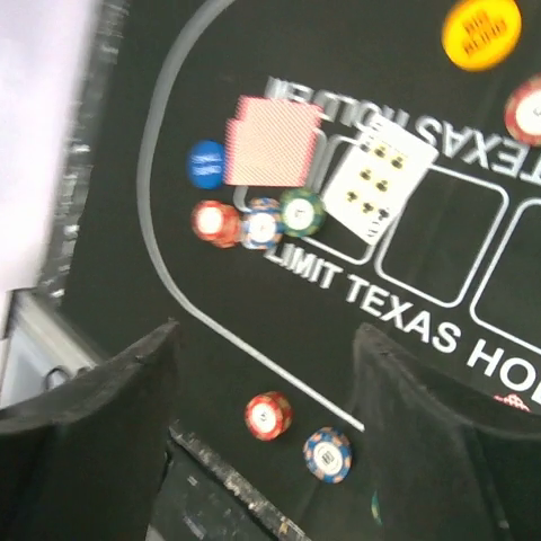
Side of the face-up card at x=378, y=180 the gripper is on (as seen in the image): left
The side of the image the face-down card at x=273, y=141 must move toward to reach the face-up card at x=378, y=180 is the right.
